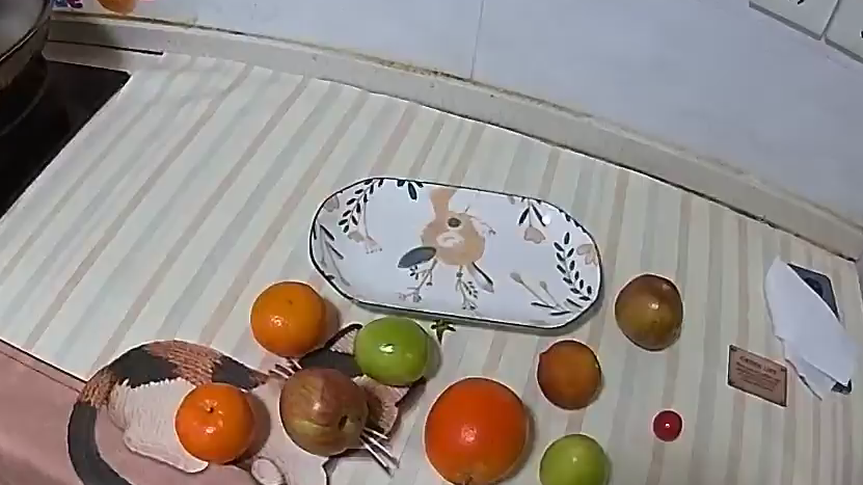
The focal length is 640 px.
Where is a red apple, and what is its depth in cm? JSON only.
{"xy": [325, 411], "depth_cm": 45.6}
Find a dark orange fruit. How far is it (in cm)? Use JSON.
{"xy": [569, 372], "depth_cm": 48.3}
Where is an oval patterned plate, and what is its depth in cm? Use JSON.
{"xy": [458, 256], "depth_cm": 59.6}
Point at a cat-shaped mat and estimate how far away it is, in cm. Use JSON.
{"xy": [167, 396], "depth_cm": 52.5}
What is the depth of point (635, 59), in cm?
57.8
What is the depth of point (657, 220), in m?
0.633
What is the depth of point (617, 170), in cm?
67.3
